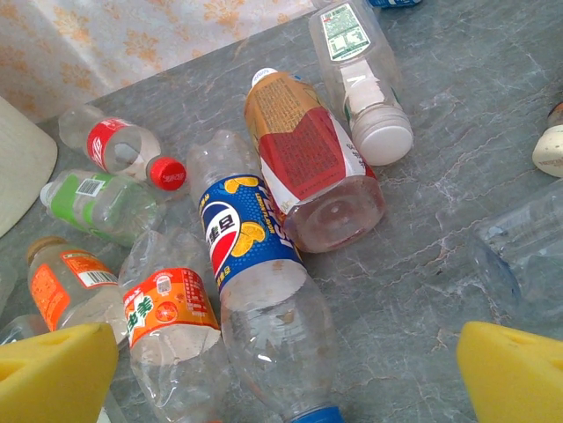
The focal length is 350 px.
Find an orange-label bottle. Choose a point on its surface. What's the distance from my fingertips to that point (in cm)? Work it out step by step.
Where the fingertips would meet: at (286, 338), depth ≈ 9.3 cm
Orange-label bottle: at (171, 297), depth ≈ 21.7 cm
Ahead = object depth − fingertip depth = 21.7 − 9.3 = 12.4 cm
Right of the fingertips ≈ -7.2 cm
Down from the fingertips ≈ 2.1 cm
Distance = √(ahead² + right² + down²) = √(12.4² + (-7.2)² + 2.1²) = 14.5 cm
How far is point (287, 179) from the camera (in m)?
0.212
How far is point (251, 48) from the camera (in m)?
0.444
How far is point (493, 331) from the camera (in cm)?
8.3
